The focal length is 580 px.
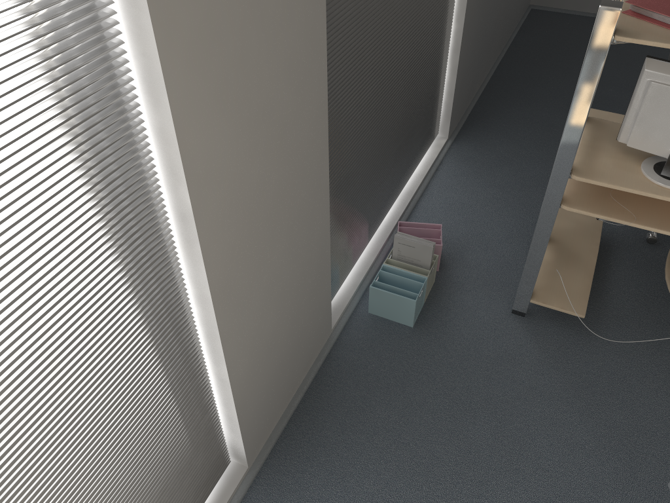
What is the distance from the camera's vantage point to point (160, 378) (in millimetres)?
1677

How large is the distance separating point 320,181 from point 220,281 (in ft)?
2.22

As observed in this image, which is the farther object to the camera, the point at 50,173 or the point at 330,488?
the point at 330,488

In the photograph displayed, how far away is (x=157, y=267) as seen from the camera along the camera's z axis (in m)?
1.52

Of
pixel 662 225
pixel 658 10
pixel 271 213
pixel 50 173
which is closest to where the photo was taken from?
pixel 50 173

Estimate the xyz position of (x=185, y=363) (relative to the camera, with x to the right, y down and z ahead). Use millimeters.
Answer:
(-461, 344, 1790)

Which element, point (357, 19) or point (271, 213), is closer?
point (271, 213)

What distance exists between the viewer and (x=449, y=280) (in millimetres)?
3215

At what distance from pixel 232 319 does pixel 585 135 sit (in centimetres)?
183

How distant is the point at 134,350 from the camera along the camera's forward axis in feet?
5.01

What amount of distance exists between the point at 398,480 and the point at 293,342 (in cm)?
70

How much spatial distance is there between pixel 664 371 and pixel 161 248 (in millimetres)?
2440

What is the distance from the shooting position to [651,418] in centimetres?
256

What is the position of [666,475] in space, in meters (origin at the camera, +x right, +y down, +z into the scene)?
(1.35, 0.91, 2.37)

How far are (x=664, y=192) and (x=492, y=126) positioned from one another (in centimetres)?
227

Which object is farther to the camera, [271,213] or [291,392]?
[291,392]

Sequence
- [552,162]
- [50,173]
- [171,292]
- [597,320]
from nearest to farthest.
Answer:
[50,173]
[171,292]
[597,320]
[552,162]

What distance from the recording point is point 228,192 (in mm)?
1612

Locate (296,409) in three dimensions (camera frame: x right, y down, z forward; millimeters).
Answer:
(-173, 709, 2615)

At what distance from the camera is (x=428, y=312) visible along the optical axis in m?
3.04

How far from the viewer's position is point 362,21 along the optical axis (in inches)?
91.9

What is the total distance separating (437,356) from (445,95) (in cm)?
202

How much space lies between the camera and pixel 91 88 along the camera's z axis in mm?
1155
